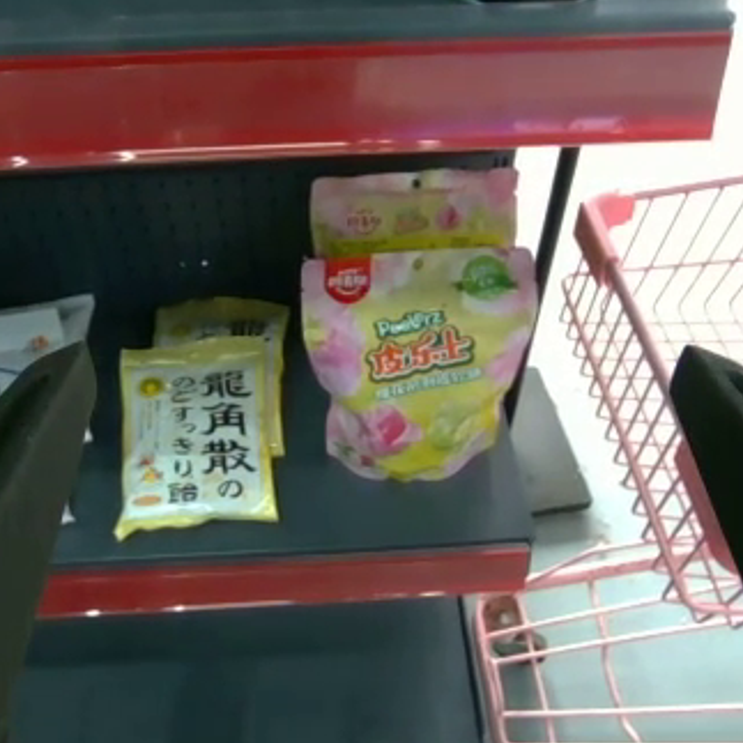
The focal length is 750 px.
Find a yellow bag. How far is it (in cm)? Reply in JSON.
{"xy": [194, 385], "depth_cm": 66.7}
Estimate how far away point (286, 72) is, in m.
0.272
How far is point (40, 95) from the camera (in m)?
0.273
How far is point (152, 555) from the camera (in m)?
0.598
